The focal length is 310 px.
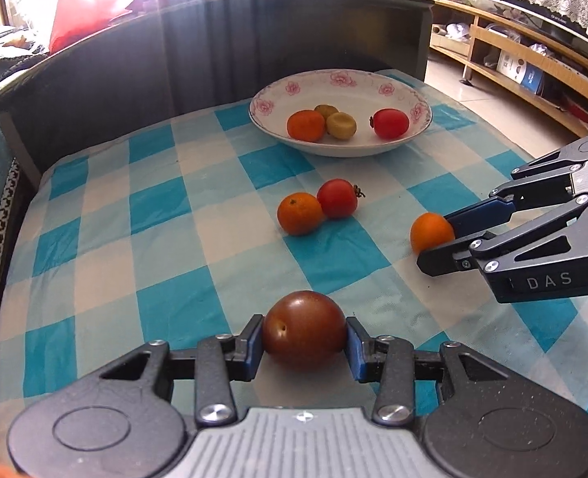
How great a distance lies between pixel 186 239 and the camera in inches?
8.58

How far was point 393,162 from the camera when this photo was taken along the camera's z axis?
0.864ft

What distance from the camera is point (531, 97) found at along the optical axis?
0.814 meters

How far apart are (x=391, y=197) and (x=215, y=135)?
199mm

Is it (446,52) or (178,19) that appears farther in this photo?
(446,52)

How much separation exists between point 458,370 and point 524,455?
36mm

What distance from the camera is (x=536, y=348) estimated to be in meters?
0.138

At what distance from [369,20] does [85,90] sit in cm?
38.4

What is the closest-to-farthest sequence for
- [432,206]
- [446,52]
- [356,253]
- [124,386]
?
[124,386], [356,253], [432,206], [446,52]

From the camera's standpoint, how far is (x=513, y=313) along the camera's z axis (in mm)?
158

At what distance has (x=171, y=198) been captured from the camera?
250mm

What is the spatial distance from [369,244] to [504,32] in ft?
4.308

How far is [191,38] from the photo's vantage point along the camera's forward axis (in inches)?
10.98

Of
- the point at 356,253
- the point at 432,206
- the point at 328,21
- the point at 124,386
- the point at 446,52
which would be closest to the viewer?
the point at 124,386

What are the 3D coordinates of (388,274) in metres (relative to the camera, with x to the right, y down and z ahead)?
(0.061, 0.023, 0.189)

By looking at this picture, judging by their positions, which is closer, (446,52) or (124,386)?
(124,386)

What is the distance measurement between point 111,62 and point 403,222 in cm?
34.5

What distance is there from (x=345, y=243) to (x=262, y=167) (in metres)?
0.112

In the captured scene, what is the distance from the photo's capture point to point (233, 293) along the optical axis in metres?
0.187

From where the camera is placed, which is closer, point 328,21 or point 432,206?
point 432,206

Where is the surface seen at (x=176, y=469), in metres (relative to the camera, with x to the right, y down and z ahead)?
(-0.022, 0.041, 0.040)

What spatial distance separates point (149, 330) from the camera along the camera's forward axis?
170 millimetres

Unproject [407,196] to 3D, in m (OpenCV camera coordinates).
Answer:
(0.092, -0.035, 0.233)
